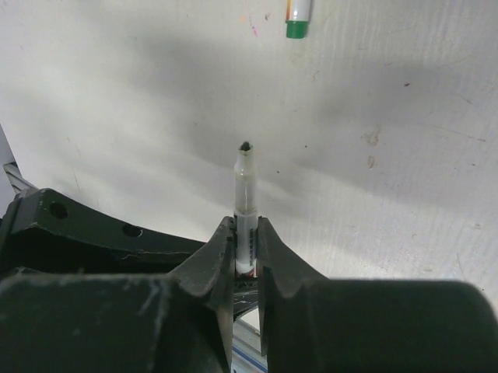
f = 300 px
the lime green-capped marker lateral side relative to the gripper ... right
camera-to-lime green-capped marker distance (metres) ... 0.136
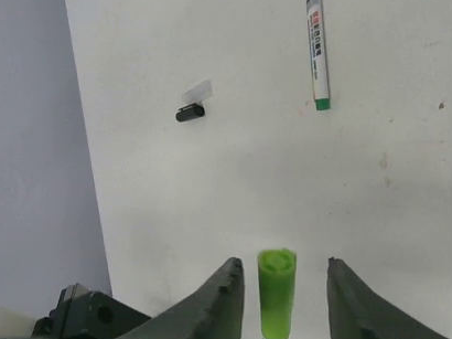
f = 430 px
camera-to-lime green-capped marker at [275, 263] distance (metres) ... 0.134
